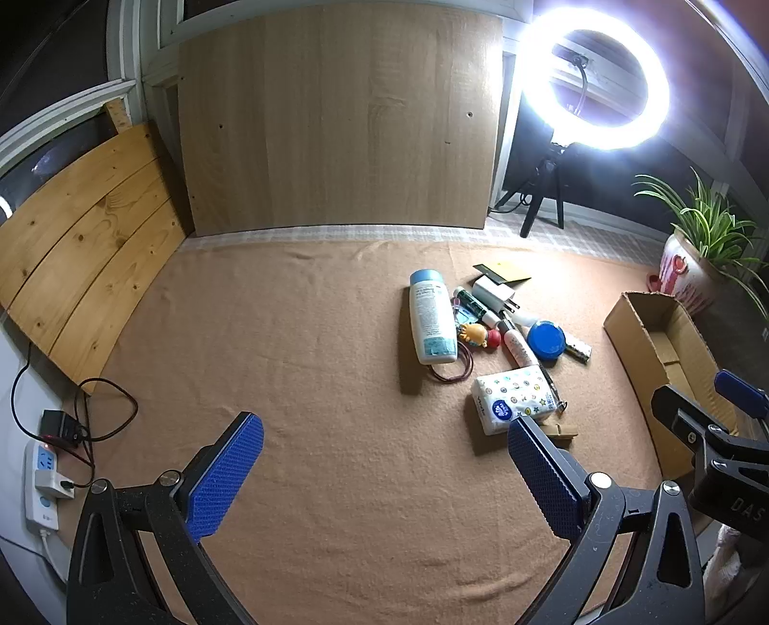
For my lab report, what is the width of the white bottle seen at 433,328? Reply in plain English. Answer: It's about 4.5 cm across.
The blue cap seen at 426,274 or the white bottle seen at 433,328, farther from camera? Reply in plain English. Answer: My answer is the blue cap.
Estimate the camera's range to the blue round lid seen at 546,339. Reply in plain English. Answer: Estimated at 31.5 cm.
